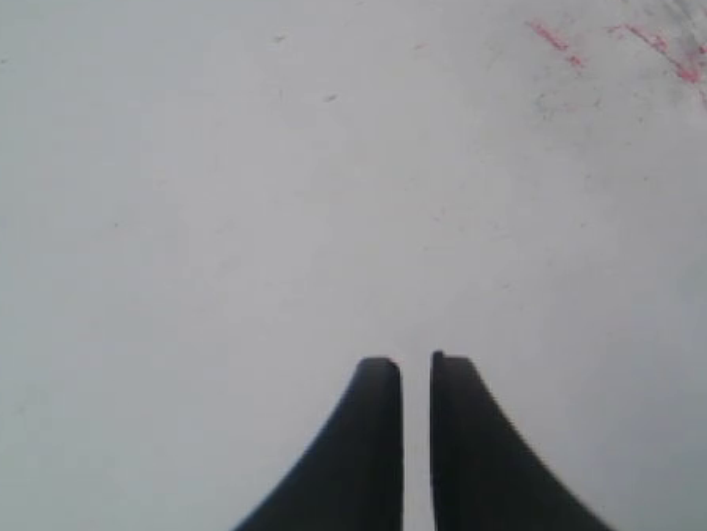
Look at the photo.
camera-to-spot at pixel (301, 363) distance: 33.7 centimeters
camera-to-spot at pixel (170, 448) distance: 33.3 centimeters
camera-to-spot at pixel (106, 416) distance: 35.1 centimeters
